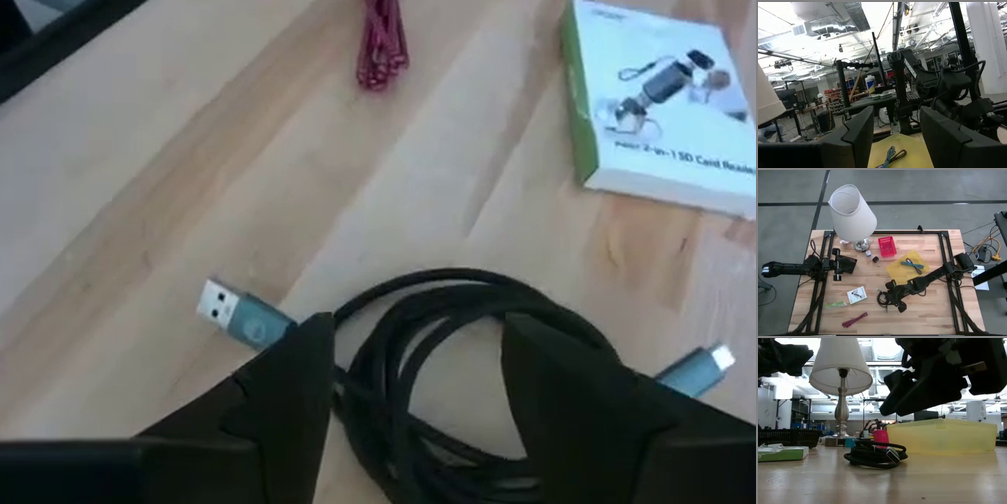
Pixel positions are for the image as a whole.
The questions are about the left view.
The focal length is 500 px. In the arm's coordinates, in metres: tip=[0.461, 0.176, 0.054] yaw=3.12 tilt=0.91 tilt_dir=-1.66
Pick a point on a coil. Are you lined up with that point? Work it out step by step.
Coil: pixel (446, 362)
Spot straight below the gripper: (401, 398)
Error right in the picture ≈ 0.018 m
Error up in the picture ≈ 0.017 m
Picture right, in the arm's axes = (cos(yaw), sin(yaw)) = (cos(3.12), sin(3.12)) = (-1.000, 0.022)
Picture up, in the arm's axes = (-sin(yaw), cos(yaw)) = (-0.022, -1.000)
Move = error right × picture right + error up × picture up = 0.018 × (-1.000, 0.022) + 0.017 × (-0.022, -1.000) = (-0.018, -0.017) m
Target = tip + move = (0.461, 0.176) + (-0.018, -0.017) = (0.443, 0.159) m
Distance to move = √((-0.018)² + (-0.017)²) = 0.025 m
Lined up (within 0.02 m)? 0.025 ≥ 0.02, so no
